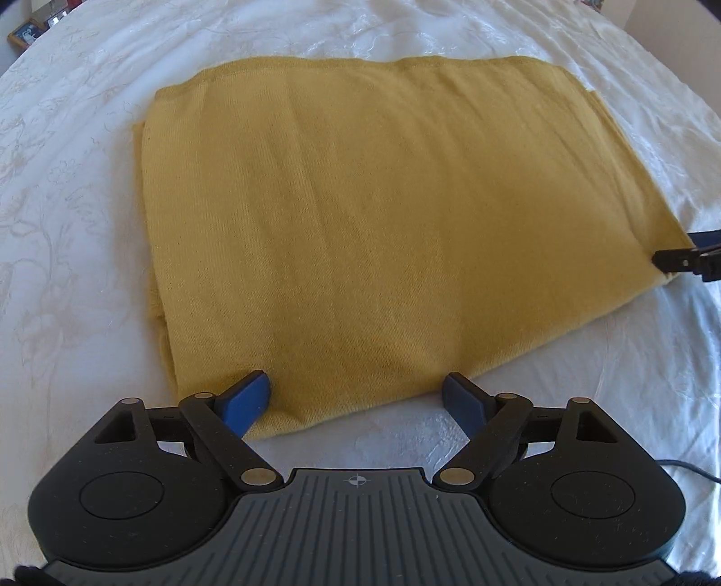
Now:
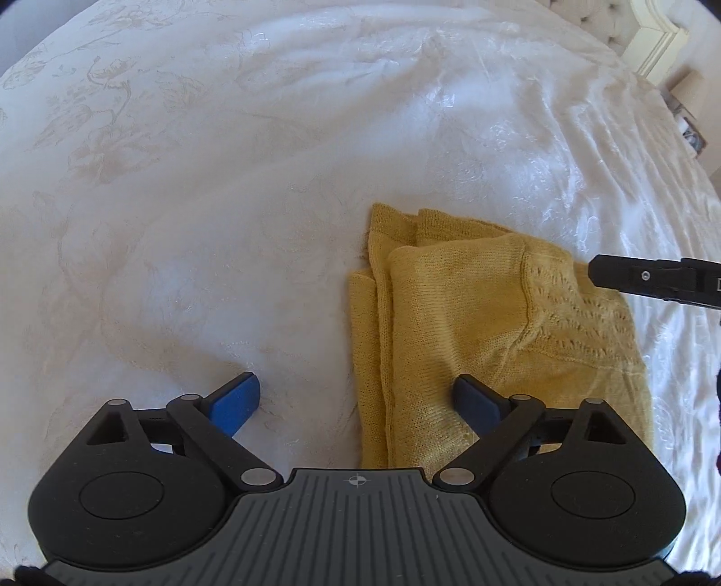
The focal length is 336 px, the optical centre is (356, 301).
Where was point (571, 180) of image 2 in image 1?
[358, 22]
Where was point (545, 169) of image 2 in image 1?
[325, 24]
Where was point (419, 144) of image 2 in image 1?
[197, 54]
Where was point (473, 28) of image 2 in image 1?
out of view
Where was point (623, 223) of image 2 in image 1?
[428, 30]
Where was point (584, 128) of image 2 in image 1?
out of view
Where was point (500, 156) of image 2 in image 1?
[271, 32]
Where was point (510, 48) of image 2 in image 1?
out of view
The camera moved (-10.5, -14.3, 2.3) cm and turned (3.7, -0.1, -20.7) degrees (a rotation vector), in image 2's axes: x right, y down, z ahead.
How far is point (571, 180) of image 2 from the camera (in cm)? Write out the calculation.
Same point in image 1: (358, 22)
Lens distortion: too large to triangulate
Depth by eye ≈ 26.1 cm
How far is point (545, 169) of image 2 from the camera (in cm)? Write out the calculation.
Same point in image 1: (325, 24)
Lens distortion: too large to triangulate
Depth by eye ≈ 25.5 cm
